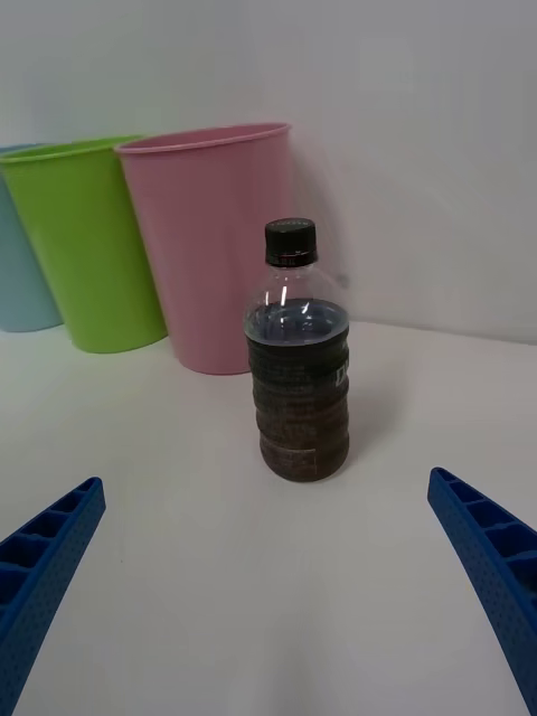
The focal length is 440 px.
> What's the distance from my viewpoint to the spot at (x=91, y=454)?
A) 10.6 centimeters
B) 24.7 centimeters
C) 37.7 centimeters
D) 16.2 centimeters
C
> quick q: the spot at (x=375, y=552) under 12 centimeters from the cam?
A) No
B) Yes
A
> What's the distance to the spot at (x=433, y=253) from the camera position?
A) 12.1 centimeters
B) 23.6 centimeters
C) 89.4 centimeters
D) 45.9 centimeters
D
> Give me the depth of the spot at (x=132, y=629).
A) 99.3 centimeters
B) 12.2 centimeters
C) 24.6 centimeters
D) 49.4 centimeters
C
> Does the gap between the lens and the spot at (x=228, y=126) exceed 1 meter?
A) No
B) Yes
A
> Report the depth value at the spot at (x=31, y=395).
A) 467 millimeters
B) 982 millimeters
A
